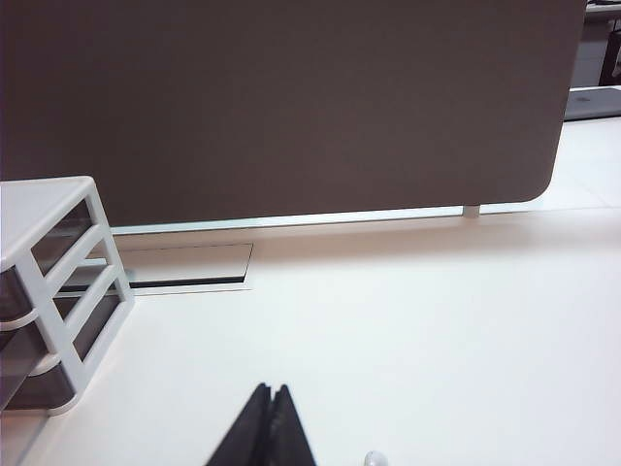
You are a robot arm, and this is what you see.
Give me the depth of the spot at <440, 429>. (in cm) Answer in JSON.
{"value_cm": 35}
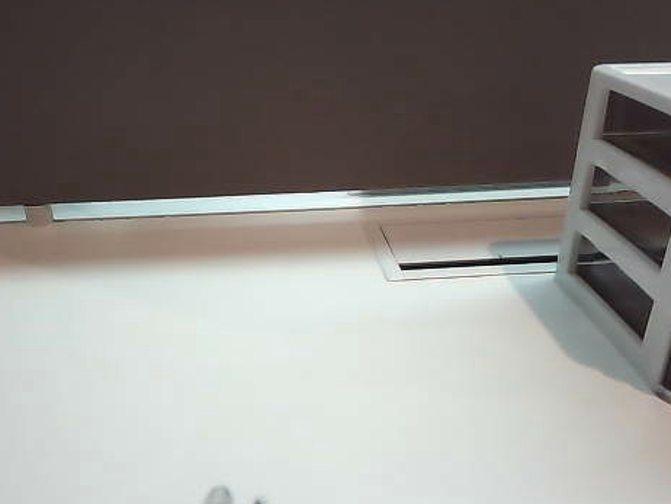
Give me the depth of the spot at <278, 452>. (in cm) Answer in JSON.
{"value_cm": 34}
